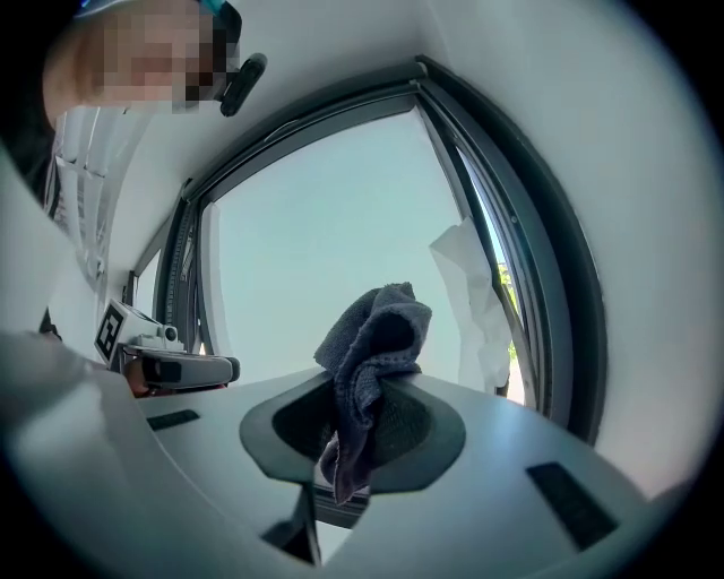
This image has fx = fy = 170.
z offset the spot at (258, 221) from the spot at (450, 217): 11.5 cm
z offset the spot at (355, 228) from the spot at (497, 176): 20.1 cm
z offset the spot at (378, 270) from the spot at (498, 344): 13.3 cm
